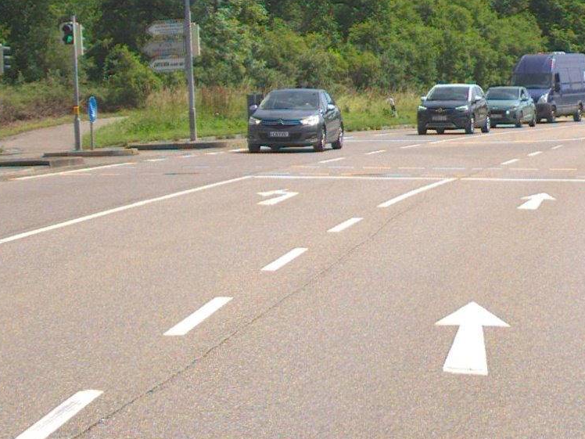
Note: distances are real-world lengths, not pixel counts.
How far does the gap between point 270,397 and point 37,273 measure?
28.5ft

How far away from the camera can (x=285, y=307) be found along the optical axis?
18.7m

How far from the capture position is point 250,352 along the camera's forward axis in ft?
51.0

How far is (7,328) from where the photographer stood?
17051mm

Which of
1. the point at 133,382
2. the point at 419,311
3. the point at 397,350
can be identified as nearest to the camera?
the point at 133,382

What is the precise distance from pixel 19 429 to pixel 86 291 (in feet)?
26.1

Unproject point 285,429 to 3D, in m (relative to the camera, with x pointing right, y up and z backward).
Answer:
(-0.03, -0.94, -12.13)

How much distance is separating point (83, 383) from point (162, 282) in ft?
23.3

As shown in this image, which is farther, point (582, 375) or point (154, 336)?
point (154, 336)

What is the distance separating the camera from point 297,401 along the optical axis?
13.2 m

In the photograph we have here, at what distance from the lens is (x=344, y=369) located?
14650 millimetres

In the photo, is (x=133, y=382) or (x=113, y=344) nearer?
(x=133, y=382)

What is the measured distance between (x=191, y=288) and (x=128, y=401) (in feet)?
22.9

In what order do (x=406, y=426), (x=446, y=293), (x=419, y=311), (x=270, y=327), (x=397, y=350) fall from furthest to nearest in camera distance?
(x=446, y=293) > (x=419, y=311) > (x=270, y=327) > (x=397, y=350) > (x=406, y=426)

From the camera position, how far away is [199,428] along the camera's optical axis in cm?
1212

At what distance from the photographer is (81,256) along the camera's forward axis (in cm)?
2383

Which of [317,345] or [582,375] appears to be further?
[317,345]

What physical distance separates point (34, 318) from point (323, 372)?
3.74m

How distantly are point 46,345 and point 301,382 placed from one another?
2313 millimetres

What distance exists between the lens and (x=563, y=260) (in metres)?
24.2

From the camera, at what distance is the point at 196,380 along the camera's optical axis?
14018 millimetres

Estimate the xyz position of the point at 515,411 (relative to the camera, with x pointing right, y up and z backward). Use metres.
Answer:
(1.08, -0.92, -12.93)

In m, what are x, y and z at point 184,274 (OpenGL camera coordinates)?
(-0.89, -0.45, -22.23)
